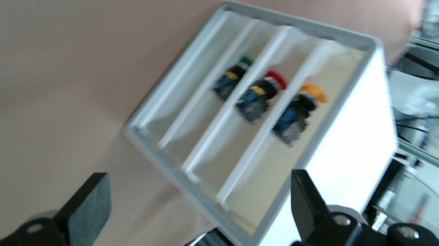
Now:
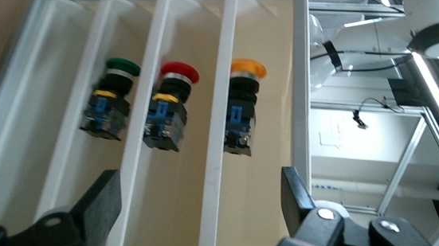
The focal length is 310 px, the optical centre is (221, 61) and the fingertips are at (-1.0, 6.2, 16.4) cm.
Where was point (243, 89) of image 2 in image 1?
[302, 104]
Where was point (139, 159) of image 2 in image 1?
[228, 118]
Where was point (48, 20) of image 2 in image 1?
[222, 23]
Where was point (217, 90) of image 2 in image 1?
[283, 96]
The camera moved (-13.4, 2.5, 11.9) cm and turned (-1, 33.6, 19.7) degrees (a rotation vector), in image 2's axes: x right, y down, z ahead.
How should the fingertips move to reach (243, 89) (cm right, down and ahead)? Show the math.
In image 1: (302, 104)
Lens distortion: small
Without the rotation = (302, 104) rotated by (1, -33.6, -19.7) degrees = (128, 101)
Disparity in x = 128 − 243 = -115 px
Pixels from centre = 128 − 221 = -93 px
Depth = (focal length × move right − pixels from centre × move ahead) / disparity = (310 × (-13.4) − (-93) × 11.9) / (-115) = (-4154 − (-1106.7)) / (-115) = -3047.3 / (-115) = 26.5 cm
Right of the camera = (x − centre x) × depth / focal length = (243 − 221) × 26.5 / 310 = 1.9 cm
Down from the camera = (y − centre y) × depth / focal length = (89 − 61) × 26.5 / 310 = 2.4 cm
Offset = (right, down, depth) − fingertips = (1.9, 2.4, 26.5) − (-1.0, 6.2, 16.4) = (2.9, -3.8, 10.1) cm
Between the fingers? no
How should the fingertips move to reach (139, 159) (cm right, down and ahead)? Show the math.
In image 1: (228, 118)
Lens distortion: small
Without the rotation = (228, 118) rotated by (1, -33.6, -19.7) degrees = (53, 149)
Disparity in x = 53 − 139 = -86 px
Pixels from centre = 53 − 221 = -168 px
Depth = (focal length × move right − pixels from centre × move ahead) / disparity = (310 × (-13.4) − (-168) × 11.9) / (-86) = (-4154 − (-1999.2)) / (-86) = -2154.8 / (-86) = 25.1 cm
Right of the camera = (x − centre x) × depth / focal length = (139 − 221) × 25.1 / 310 = -6.6 cm
Down from the camera = (y − centre y) × depth / focal length = (159 − 61) × 25.1 / 310 = 7.9 cm
Offset = (right, down, depth) − fingertips = (-6.6, 7.9, 25.1) − (-1.0, 6.2, 16.4) = (-5.6, 1.7, 8.7) cm
Between the fingers? no
